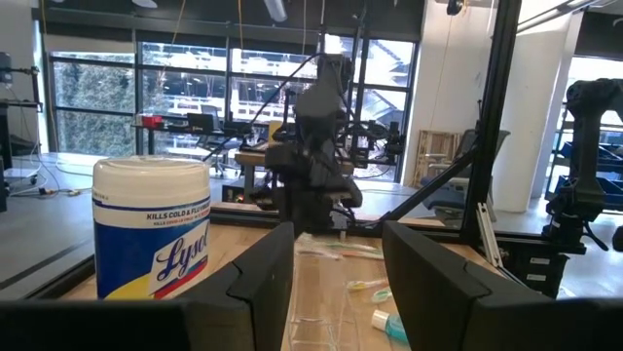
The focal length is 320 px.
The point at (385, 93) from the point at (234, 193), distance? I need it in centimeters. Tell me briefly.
Taking depth into account, the point at (385, 93) and the point at (234, 193) are 299.6cm apart.
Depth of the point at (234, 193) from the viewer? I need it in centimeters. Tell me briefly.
The depth of the point at (234, 193) is 264.4cm.
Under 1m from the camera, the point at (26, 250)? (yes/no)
No
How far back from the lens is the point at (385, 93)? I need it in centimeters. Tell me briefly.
In this image, the depth of the point at (385, 93) is roughly 465.5cm.
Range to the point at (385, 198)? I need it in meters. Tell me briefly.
From the viewpoint of this photo, the point at (385, 198) is 3.896m away.
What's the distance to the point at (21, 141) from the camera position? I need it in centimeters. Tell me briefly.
The distance between the lens and the point at (21, 141) is 374.0cm.
